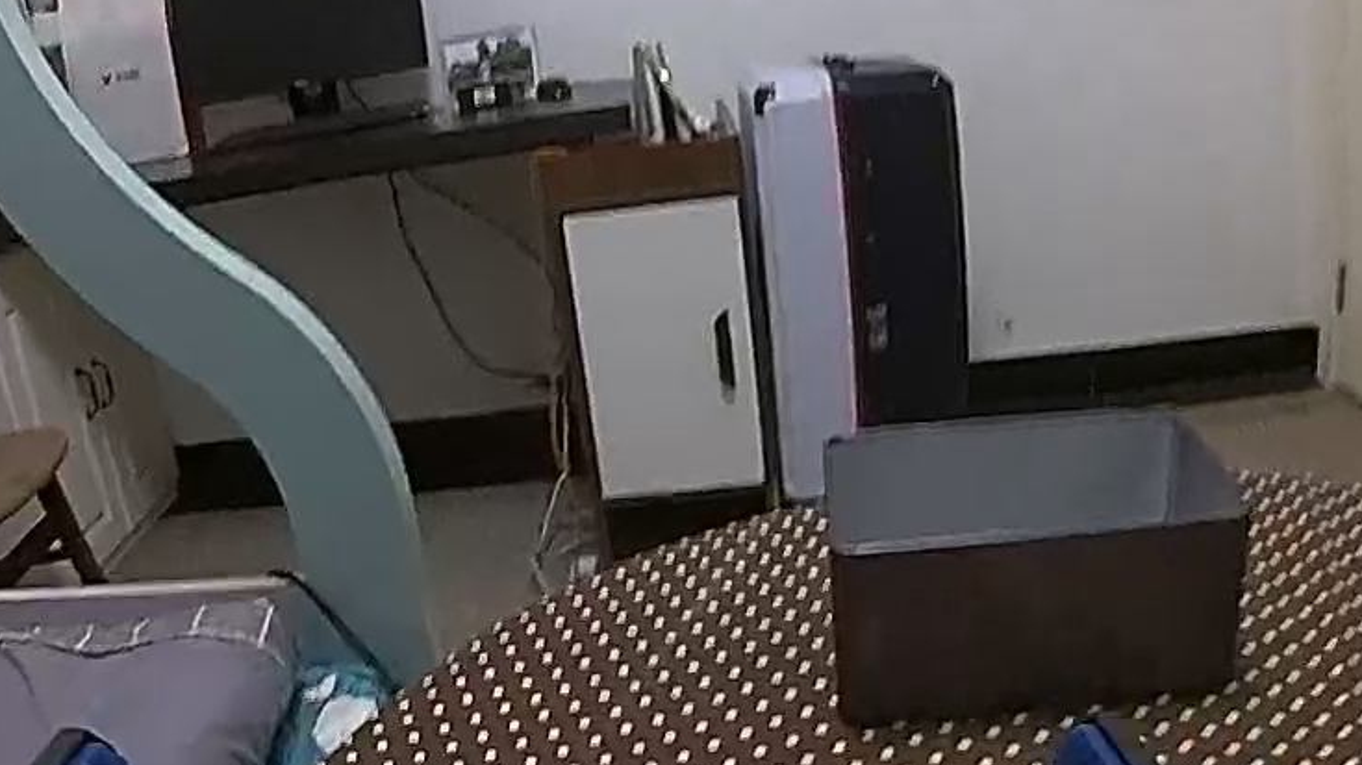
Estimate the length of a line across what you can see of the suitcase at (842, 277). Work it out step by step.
Physical span ≈ 33.9 cm
Edges: (756, 283), (964, 270)
Span in pixels = √((964 − 756)² + (283 − 270)²) = 208 px
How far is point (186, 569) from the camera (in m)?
2.18
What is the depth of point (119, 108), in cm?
217.3
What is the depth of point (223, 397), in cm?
85.6
